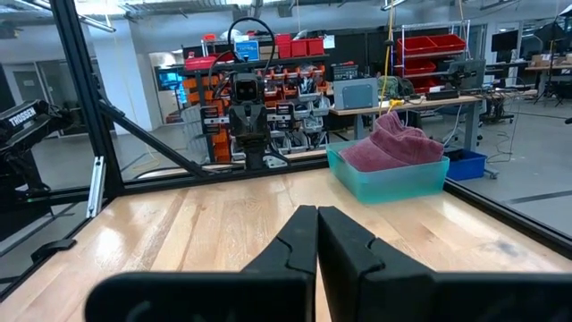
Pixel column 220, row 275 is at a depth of 0.04 m.
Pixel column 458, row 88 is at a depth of 2.84 m.
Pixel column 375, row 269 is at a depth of 0.06 m.
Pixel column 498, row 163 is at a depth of 2.97 m.
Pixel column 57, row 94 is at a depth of 4.41 m.
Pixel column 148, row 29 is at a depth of 4.62 m.
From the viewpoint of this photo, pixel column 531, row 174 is 2.62 m away.
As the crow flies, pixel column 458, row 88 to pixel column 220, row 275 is 3.34 m.
